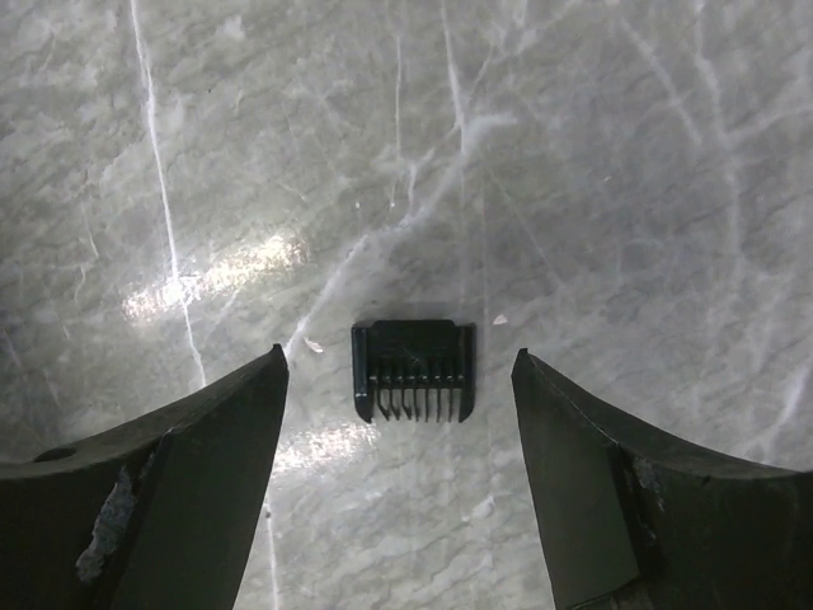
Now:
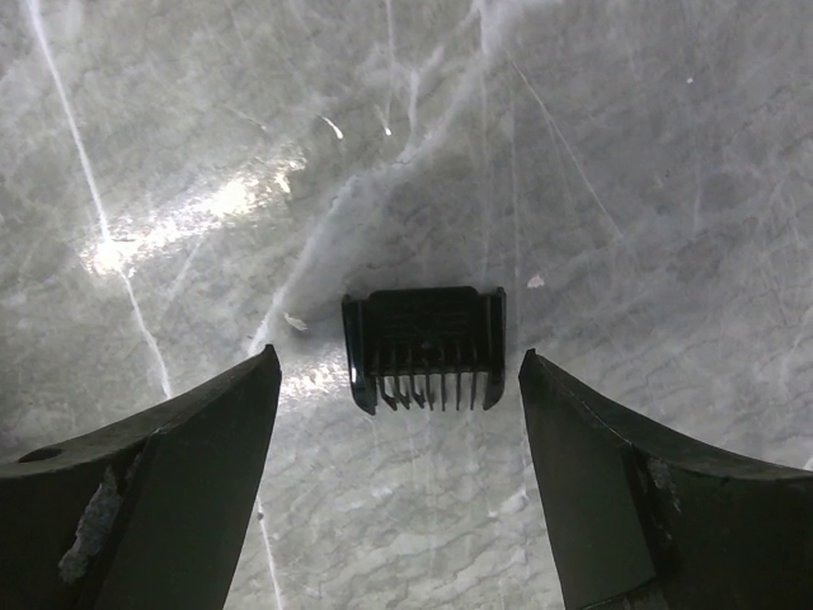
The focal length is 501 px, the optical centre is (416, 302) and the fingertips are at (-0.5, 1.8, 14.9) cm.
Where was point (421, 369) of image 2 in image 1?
[410, 385]
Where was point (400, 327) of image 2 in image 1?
[395, 349]
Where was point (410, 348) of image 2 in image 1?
[403, 366]
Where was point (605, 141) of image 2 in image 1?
[549, 218]
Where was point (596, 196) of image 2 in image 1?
[544, 257]
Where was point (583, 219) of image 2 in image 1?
[535, 273]
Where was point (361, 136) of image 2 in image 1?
[373, 207]
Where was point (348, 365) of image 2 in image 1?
[353, 379]
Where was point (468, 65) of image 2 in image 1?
[451, 161]
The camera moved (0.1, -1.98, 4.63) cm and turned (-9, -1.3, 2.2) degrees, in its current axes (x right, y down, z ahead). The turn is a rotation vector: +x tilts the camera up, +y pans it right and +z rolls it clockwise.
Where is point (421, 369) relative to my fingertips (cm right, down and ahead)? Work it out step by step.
Match in image 1: (410, 385)
Lens distortion: small
With the camera's turn undone = (410, 385) rotated by (9, 1.3, -2.2) degrees = (423, 306)
Parallax in y = 306 − 369 = -63 px
Pixels from centre = 306 − 302 = 4 px
Depth = (focal length × move down − pixels from centre × move ahead) / parallax = (501 × (-1.98) − 4 × 4.63) / (-63) = (-991.98 − 18.52) / (-63) = -1010.5 / (-63) = 16.0 cm
Right of the camera = (x − centre x) × depth / focal length = (421 − 416) × 16.0 / 501 = 0.2 cm
Down from the camera = (y − centre y) × depth / focal length = (369 − 302) × 16.0 / 501 = 2.1 cm
From the fingertips = (right, down, depth) − fingertips = (0.2, 2.1, 16.0) − (-0.5, 1.8, 14.9) = (0.7, 0.3, 1.1) cm
Between the fingers? maybe
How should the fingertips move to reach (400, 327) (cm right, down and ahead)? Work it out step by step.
Match in image 1: (395, 349)
Lens distortion: small
With the camera's turn undone = (395, 349) rotated by (9, 1.3, -2.2) degrees = (407, 271)
Parallax in y = 271 − 327 = -56 px
Pixels from centre = 271 − 302 = -31 px
Depth = (focal length × move down − pixels from centre × move ahead) / parallax = (501 × (-1.98) − (-31) × 4.63) / (-56) = (-991.98 − (-143.53)) / (-56) = -848.45 / (-56) = 15.2 cm
Right of the camera = (x − centre x) × depth / focal length = (400 − 416) × 15.2 / 501 = -0.5 cm
Down from the camera = (y − centre y) × depth / focal length = (327 − 302) × 15.2 / 501 = 0.8 cm
From the fingertips = (right, down, depth) − fingertips = (-0.5, 0.8, 15.2) − (-0.5, 1.8, 14.9) = (0.0, -1.0, 0.3) cm
Between the fingers? maybe
